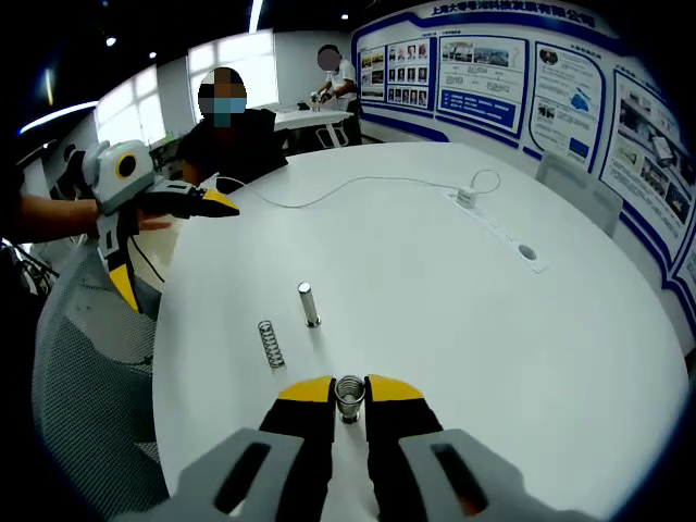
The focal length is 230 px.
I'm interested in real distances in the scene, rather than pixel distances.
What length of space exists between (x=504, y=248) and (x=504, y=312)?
0.146 meters

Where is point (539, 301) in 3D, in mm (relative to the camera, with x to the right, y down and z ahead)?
(271, 47, 246)

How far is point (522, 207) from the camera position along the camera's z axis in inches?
17.85

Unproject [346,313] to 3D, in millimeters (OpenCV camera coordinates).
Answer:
(-6, 49, 250)

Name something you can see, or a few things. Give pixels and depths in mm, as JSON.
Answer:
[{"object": "loose spring", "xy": [269, 343], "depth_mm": 213}]

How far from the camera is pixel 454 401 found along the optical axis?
0.172 meters

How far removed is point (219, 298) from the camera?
265 millimetres

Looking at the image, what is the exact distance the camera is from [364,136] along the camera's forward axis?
13.144 ft

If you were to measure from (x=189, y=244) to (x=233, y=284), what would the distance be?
180 mm

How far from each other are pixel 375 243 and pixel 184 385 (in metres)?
0.319

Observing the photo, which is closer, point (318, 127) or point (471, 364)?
point (471, 364)

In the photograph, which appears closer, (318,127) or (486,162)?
(486,162)

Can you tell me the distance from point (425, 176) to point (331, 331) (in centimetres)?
48.4

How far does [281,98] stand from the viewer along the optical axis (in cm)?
322.6

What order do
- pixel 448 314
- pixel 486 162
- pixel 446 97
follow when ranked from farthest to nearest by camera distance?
pixel 446 97, pixel 486 162, pixel 448 314

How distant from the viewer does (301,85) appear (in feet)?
10.449

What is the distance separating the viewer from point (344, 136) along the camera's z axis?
7.149 ft

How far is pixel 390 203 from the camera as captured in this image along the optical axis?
0.427m
